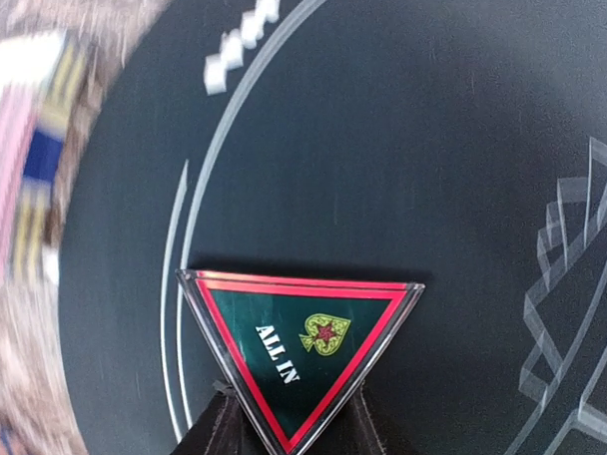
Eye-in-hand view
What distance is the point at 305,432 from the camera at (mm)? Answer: 87 mm
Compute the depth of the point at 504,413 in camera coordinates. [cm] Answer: 9.3 cm
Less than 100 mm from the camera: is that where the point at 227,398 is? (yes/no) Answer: yes
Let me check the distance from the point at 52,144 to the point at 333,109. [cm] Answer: 10.2 cm
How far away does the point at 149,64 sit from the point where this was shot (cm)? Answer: 10.5 cm
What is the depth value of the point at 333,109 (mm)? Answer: 101 mm
